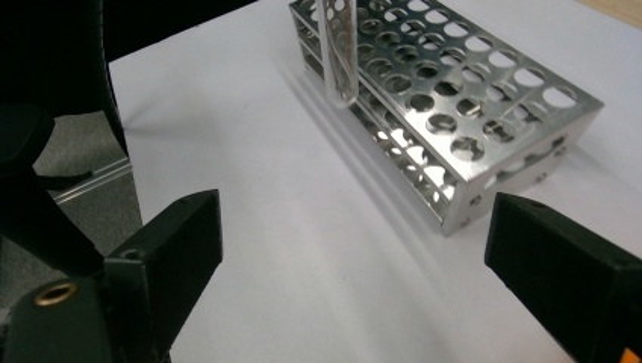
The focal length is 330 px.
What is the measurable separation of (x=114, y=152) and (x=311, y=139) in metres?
1.28

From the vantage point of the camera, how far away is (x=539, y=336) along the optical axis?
197 mm

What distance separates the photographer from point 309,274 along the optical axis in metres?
0.24

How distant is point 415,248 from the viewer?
239 mm

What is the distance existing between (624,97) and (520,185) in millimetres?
150

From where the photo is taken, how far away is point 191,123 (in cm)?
35.2

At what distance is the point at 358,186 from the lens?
0.905 feet

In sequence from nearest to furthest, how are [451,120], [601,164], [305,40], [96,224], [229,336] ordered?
[451,120] < [229,336] < [601,164] < [305,40] < [96,224]

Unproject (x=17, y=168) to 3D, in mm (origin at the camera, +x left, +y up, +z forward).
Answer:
(286, 12, 308)

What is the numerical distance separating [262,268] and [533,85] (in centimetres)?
22.7

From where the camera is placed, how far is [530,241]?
3.08 inches

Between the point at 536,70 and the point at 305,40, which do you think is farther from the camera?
the point at 305,40

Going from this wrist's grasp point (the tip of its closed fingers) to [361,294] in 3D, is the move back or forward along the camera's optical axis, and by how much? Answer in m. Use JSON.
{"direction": "forward", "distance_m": 0.115}

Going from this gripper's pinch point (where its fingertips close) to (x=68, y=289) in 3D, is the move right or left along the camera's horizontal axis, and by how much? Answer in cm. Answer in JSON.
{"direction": "left", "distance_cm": 5.4}

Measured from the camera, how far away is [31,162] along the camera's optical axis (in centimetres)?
31.9

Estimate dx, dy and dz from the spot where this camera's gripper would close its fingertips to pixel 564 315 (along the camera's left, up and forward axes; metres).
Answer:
(-0.042, -0.022, -0.044)

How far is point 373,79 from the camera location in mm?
235

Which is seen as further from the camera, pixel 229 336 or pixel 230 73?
pixel 230 73

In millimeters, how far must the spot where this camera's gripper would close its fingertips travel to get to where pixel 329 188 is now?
167

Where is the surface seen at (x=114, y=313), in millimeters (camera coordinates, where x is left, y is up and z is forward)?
(38, -25, 60)

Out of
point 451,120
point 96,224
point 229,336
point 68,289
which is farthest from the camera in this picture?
point 96,224

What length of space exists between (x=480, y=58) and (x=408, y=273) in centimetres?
15.9

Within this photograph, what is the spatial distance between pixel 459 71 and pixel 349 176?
11.6cm

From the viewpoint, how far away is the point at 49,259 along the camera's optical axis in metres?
0.47

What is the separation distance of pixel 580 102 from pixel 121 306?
0.25m

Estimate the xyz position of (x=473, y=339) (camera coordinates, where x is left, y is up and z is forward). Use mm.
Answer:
(-94, -98, 202)

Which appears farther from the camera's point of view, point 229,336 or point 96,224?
point 96,224
